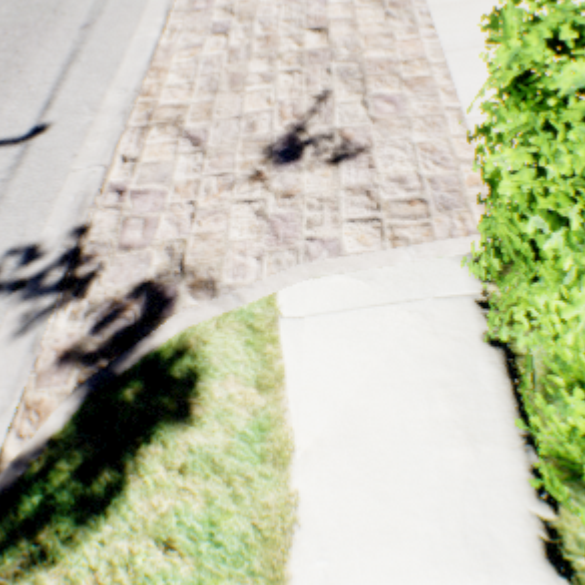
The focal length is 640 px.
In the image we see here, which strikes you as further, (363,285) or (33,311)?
(33,311)

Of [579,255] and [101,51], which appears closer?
[579,255]

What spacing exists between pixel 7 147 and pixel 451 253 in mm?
4589

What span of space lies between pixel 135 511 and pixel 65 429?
743 millimetres

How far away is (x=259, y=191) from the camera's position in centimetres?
523

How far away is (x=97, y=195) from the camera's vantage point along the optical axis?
220 inches

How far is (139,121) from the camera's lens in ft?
20.7

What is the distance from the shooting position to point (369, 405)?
3.75m

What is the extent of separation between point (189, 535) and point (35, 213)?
331 cm

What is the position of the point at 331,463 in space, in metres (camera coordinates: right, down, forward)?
(0.21, 0.88, 3.57)

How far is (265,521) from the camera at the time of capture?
3442mm

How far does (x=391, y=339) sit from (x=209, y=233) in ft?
5.79

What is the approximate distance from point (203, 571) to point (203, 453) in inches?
23.9

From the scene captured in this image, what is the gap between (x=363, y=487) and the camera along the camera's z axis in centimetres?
346

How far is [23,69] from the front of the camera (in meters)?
7.55

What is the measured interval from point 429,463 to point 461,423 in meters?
0.29

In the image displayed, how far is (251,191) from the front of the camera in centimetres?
525

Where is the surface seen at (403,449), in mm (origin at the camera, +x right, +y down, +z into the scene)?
(598, 808, 3549)

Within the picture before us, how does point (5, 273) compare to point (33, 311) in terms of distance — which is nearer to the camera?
point (33, 311)

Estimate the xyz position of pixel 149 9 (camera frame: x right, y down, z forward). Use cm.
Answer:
(-190, -379, 814)

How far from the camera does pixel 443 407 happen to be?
366cm

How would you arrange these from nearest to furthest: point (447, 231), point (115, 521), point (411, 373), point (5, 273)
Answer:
1. point (115, 521)
2. point (411, 373)
3. point (447, 231)
4. point (5, 273)

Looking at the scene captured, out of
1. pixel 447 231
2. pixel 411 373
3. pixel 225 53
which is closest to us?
pixel 411 373
